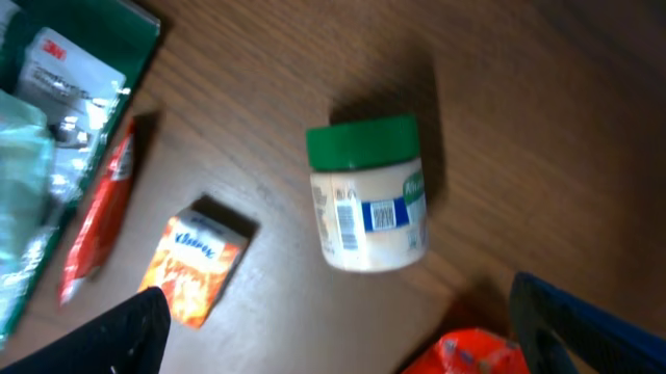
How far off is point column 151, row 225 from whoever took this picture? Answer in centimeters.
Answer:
26.0 cm.
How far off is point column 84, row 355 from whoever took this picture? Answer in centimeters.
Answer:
6.9 cm.
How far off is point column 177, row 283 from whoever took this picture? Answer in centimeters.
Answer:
23.8 cm.
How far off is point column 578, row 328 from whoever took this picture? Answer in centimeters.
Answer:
6.4 cm.
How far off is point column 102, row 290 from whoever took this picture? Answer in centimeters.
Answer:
27.4 cm.
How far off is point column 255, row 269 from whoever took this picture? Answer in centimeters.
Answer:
26.2 cm.
